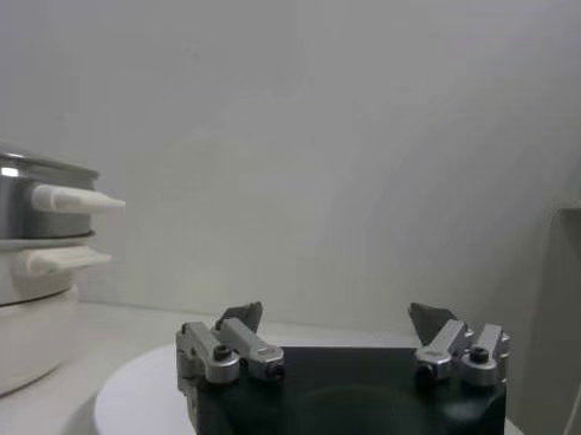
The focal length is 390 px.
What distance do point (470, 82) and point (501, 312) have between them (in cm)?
47.8

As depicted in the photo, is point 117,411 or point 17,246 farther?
point 17,246

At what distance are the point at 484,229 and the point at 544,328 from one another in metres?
0.260

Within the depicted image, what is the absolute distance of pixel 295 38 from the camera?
725mm

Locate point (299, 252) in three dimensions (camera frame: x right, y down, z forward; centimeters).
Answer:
(2.0, 6.7, 74.0)

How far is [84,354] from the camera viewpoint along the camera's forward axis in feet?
1.627

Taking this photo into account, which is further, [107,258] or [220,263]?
[220,263]

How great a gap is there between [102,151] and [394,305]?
61.9cm

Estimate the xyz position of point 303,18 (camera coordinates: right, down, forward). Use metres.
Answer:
(0.025, -0.373, 0.724)

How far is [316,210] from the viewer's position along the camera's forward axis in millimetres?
739

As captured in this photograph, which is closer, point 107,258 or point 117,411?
point 117,411

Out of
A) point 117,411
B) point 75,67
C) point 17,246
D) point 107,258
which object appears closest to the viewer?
point 117,411

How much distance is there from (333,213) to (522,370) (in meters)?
0.535

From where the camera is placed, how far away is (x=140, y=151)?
721 millimetres

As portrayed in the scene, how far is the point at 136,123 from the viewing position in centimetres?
72.0

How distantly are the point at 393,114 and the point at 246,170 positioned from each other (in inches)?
11.93

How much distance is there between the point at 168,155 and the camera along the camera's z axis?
0.721 meters

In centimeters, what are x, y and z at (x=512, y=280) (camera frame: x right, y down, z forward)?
(46.6, 13.3, 77.4)

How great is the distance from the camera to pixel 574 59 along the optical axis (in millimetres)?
756

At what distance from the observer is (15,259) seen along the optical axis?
360 mm

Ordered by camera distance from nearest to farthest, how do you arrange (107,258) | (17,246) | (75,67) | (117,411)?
1. (117,411)
2. (17,246)
3. (107,258)
4. (75,67)

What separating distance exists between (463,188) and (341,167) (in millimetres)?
254

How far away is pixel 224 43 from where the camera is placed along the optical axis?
720mm
